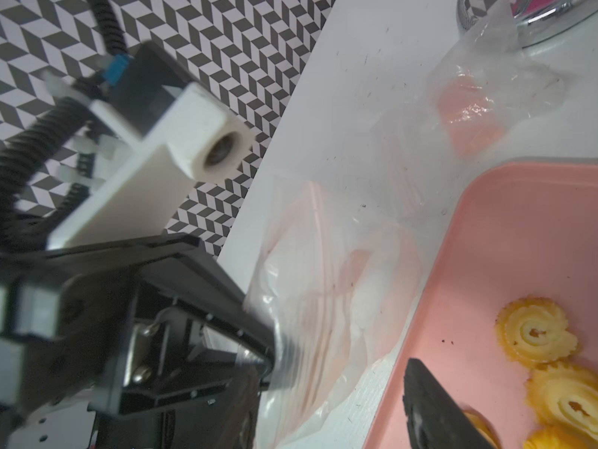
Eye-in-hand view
The distance from the camera to the swirl near [536, 334] is 15.2 cm.
With respect to the fingers, the swirl near [536, 334] is located on the right.
